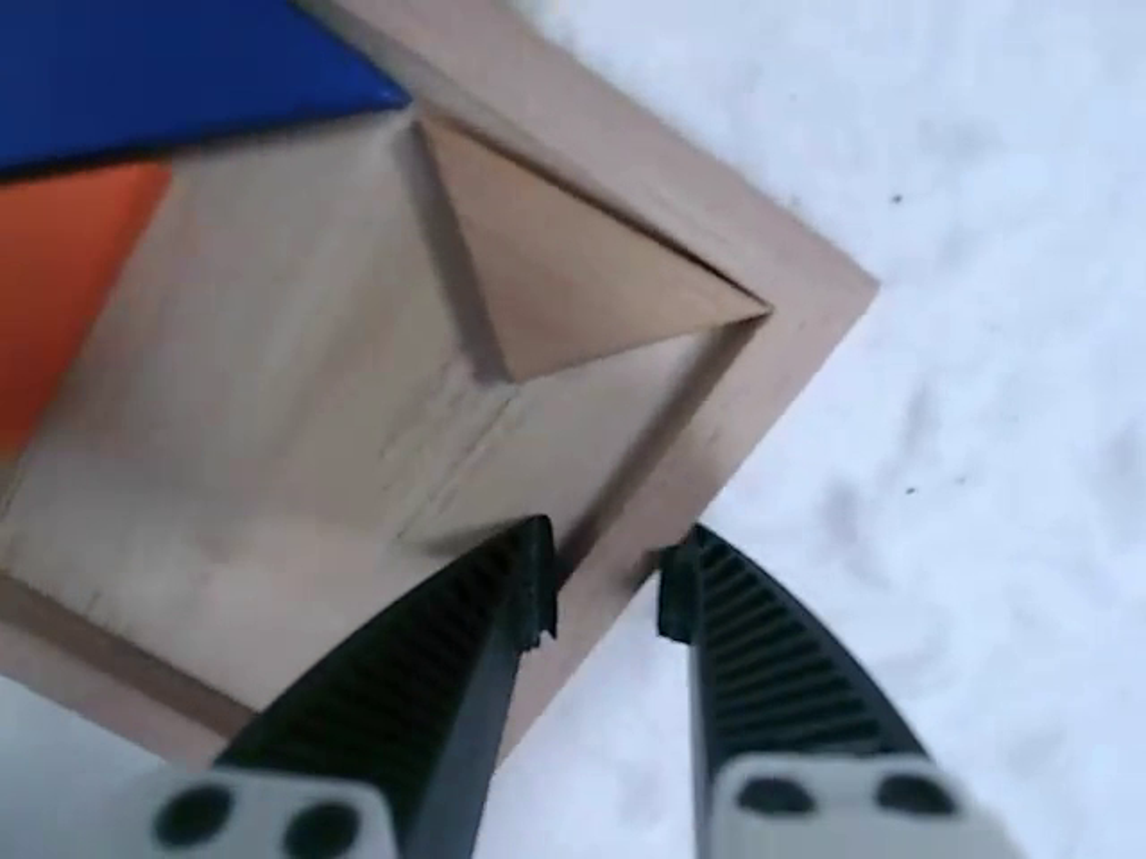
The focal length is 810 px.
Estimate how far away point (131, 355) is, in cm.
11.6
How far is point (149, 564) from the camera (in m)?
0.13
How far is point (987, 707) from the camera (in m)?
0.13
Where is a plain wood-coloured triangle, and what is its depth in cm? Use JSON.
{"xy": [573, 271], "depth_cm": 10.2}
